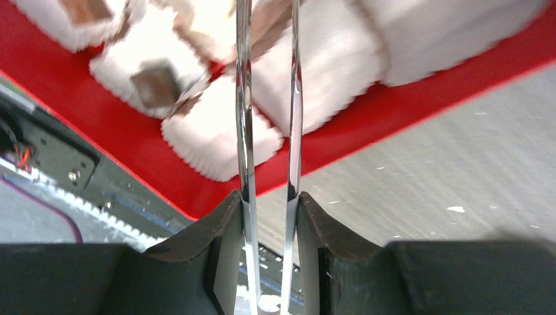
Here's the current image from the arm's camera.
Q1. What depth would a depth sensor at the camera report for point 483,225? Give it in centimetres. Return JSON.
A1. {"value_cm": 25.6}

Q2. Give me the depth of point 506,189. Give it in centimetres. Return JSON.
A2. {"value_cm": 22.6}

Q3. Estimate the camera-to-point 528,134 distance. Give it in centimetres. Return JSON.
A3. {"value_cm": 19.3}

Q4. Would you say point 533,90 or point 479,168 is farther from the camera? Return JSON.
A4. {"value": "point 479,168"}

